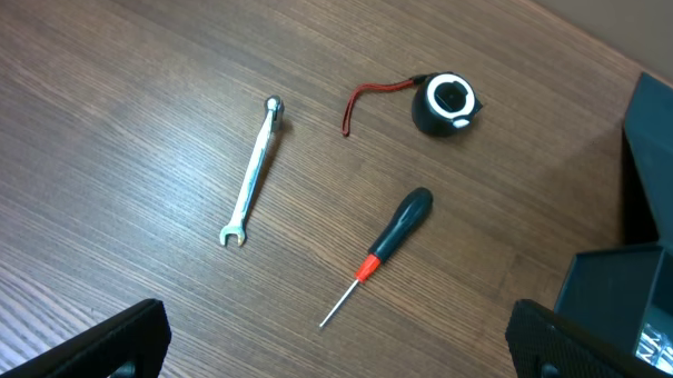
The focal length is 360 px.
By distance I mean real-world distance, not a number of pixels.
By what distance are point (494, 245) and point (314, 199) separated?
0.553ft

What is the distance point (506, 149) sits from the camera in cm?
35.4

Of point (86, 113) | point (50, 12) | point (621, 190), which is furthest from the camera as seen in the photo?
point (621, 190)

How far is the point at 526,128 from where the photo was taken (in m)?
0.364

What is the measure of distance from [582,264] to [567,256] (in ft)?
0.044

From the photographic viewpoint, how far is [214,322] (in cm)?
27.8

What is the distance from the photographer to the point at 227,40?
34.6 cm

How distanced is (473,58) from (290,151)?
22.0cm

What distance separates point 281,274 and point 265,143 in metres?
0.109

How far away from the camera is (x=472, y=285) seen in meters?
0.313

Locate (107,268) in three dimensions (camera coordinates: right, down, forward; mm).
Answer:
(-177, 61, 278)

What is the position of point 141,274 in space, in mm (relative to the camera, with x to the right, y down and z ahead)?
(-151, 66, 280)

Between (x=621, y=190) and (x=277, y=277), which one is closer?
(x=277, y=277)

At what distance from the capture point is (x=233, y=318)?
281 mm

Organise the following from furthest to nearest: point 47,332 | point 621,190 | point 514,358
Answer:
point 621,190 → point 47,332 → point 514,358

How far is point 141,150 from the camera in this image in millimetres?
306

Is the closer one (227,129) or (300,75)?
(227,129)

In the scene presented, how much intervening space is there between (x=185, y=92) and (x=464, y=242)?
11.23 inches

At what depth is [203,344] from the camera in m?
0.273

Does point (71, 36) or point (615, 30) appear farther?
point (615, 30)

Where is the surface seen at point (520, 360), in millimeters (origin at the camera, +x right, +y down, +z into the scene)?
(46, 43, 90)

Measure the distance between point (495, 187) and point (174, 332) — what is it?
0.304 meters

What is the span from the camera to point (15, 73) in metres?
0.309
